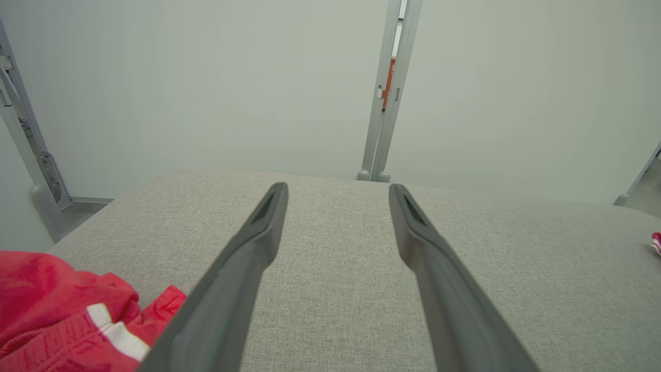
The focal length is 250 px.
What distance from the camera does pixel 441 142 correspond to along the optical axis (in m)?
0.78

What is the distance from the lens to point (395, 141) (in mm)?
780

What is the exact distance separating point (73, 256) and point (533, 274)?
53.7cm

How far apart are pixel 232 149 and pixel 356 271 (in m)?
0.63

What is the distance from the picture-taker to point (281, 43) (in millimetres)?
647

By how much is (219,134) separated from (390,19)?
22.33 inches

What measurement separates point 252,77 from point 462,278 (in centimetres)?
73.0

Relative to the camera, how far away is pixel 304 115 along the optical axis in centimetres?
73.5

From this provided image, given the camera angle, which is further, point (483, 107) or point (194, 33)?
point (483, 107)

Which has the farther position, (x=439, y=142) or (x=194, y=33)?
(x=439, y=142)

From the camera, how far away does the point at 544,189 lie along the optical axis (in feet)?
2.83

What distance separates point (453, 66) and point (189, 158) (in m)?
0.82

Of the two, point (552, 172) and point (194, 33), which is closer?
point (194, 33)

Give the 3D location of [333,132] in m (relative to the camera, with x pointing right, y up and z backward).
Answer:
(0.011, 0.138, -0.761)

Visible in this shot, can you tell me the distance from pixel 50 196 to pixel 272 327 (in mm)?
733

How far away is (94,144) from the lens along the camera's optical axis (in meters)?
0.75

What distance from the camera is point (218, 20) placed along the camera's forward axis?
618 millimetres

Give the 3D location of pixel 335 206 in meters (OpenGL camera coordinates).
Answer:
(0.009, -0.043, -0.383)

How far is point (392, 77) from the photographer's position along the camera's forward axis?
69.1cm

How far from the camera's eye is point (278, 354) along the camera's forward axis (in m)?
0.20

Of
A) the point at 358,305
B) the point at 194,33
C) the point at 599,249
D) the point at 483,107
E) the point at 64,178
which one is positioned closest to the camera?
the point at 358,305

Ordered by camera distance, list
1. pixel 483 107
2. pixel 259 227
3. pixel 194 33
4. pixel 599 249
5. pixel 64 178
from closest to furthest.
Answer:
pixel 259 227 → pixel 599 249 → pixel 194 33 → pixel 483 107 → pixel 64 178

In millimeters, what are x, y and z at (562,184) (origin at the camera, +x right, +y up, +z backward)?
(813, -21, -855)
